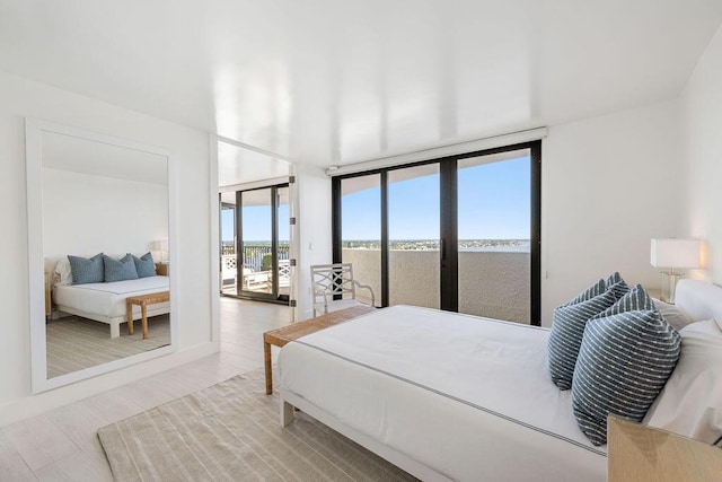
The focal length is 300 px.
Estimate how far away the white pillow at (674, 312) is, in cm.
130.0
